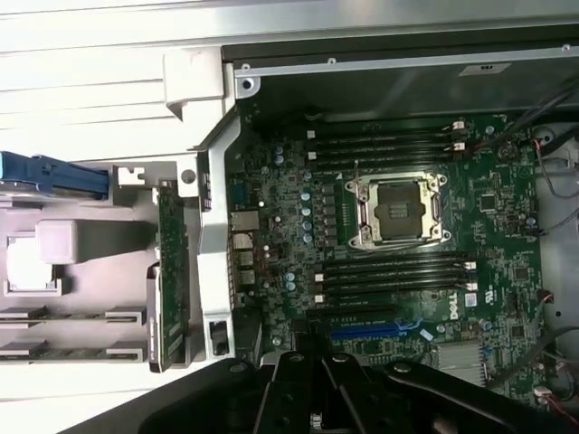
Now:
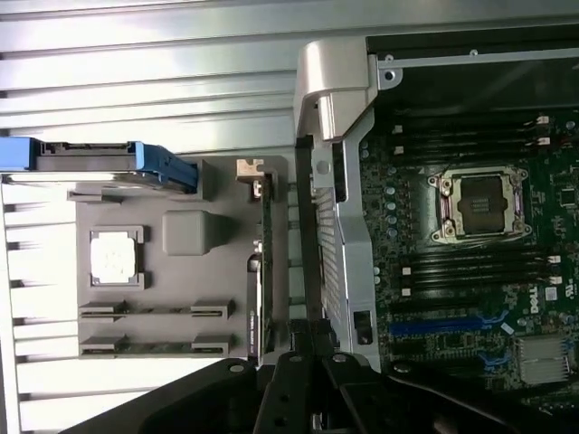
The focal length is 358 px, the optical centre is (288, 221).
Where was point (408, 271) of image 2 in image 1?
[321, 278]
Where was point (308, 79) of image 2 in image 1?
[166, 88]
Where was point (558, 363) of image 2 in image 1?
[476, 369]
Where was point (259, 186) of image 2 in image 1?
[156, 194]
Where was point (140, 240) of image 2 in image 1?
hidden
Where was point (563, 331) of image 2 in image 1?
[482, 337]
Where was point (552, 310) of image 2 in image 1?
[472, 316]
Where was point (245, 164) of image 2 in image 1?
[127, 172]
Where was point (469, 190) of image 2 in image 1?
[387, 195]
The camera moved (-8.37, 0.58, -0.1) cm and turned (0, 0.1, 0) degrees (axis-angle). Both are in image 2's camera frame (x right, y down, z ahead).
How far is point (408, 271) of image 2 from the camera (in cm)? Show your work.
Same point in image 1: (321, 278)
Lens distortion: small
Corrected for the turn = (321, 278) rotated by (0, -0.1, 0) degrees = (320, 278)
Parallax in x = 320 - 408 = -88 px
Pixels from centre = 320 - 288 = 32 px
Depth = (focal length * move right - pixels from centre * move ahead) / parallax = (358 * (-8.37) - 32 * (-0.1)) / (-88) = (-2996.46 - (-3.2)) / (-88) = -2993.26 / (-88) = 34.0 cm
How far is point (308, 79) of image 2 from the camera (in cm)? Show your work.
Same point in image 1: (166, 88)
Lens distortion: small
Corrected for the turn = (166, 88) rotated by (0, -0.1, 0) degrees = (165, 88)
Parallax in x = 165 - 308 = -143 px
Pixels from centre = 165 - 288 = -123 px
Depth = (focal length * move right - pixels from centre * move ahead) / parallax = (358 * (-8.37) - (-123) * (-0.1)) / (-143) = (-2996.46 - 12.3) / (-143) = -3008.76 / (-143) = 21.0 cm
